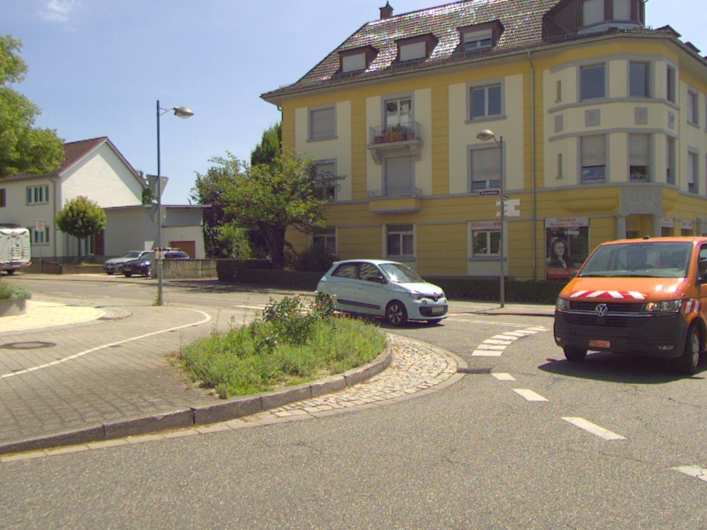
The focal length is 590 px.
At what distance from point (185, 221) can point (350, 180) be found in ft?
47.4

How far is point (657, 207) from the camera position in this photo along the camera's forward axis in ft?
87.5

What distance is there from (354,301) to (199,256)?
22944 millimetres

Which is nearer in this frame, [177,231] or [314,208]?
[314,208]

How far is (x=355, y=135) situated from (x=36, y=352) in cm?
2616

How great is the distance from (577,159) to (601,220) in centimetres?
282

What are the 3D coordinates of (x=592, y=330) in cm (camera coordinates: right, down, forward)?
(349, 92, 895)

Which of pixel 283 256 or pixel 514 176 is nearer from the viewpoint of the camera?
pixel 514 176

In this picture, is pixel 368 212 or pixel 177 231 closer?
pixel 368 212

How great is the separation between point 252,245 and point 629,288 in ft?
119

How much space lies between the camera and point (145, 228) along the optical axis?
40946 millimetres

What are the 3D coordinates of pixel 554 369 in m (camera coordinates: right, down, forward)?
(2.85, 1.42, 8.65)

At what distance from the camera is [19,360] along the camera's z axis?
7225mm

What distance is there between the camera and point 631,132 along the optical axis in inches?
1050

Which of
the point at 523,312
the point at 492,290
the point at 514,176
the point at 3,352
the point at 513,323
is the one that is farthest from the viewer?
the point at 514,176

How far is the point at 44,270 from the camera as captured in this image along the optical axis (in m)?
33.9

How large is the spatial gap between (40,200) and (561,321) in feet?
145

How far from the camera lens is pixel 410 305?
46.6 ft

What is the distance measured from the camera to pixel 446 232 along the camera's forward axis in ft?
99.1

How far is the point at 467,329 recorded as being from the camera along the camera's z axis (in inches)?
515

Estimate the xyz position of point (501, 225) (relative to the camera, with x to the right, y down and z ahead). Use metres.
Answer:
(7.08, -1.84, 29.10)

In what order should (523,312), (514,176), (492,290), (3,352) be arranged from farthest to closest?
(514,176), (492,290), (523,312), (3,352)

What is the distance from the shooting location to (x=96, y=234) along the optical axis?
140 feet
